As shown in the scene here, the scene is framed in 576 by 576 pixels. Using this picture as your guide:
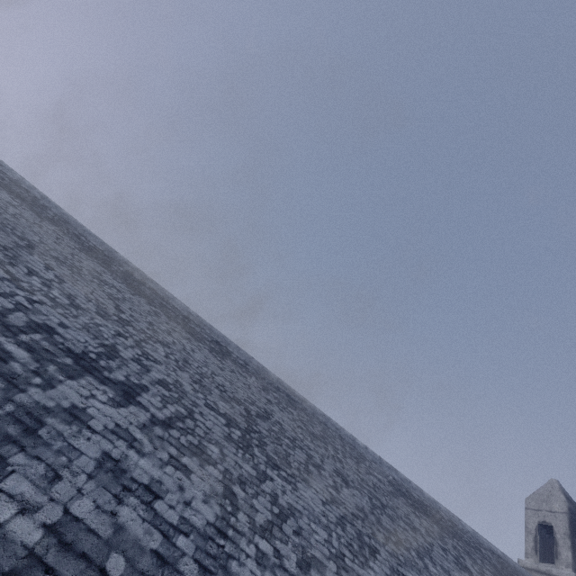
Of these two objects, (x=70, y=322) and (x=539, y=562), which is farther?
(x=539, y=562)

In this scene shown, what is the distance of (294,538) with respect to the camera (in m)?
4.95

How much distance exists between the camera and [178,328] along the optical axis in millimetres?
9086

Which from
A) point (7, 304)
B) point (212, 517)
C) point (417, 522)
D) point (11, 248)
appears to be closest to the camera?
point (212, 517)

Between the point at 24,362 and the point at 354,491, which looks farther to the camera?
the point at 354,491

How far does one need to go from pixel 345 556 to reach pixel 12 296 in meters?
7.99

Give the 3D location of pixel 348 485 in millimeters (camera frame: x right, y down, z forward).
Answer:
(1594, 5185, 7559)

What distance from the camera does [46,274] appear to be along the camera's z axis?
6969 millimetres

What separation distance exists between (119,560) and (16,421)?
6.96 feet

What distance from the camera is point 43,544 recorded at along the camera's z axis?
291 cm

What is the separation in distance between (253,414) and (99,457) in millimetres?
4074

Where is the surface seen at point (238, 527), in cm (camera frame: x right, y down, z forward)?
(-76, 370, 444)

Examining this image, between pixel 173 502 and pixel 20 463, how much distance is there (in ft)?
6.41

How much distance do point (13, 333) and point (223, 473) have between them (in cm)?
430

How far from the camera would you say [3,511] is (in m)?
2.92

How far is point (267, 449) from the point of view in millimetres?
6625

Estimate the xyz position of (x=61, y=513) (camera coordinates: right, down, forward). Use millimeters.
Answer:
(-2521, 2511, 3207)

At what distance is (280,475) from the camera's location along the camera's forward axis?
611 cm

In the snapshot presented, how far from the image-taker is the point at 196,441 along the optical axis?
5.40 m

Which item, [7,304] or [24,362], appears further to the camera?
[7,304]

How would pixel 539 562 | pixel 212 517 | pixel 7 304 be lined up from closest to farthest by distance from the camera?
pixel 212 517, pixel 7 304, pixel 539 562

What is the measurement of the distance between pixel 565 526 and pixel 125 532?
1578 centimetres

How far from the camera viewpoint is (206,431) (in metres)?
5.81
